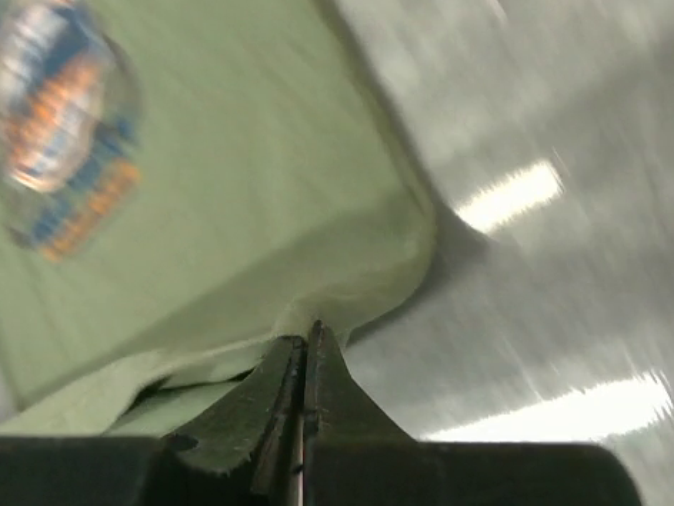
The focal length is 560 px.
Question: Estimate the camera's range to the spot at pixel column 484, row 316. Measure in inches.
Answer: 9.2

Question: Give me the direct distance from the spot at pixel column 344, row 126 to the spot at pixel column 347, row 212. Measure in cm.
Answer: 4.0

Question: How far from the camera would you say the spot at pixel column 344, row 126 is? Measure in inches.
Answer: 10.5

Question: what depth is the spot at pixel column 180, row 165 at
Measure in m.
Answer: 0.345

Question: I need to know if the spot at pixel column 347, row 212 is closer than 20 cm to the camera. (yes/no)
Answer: No.

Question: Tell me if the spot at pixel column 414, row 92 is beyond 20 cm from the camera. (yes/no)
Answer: Yes.

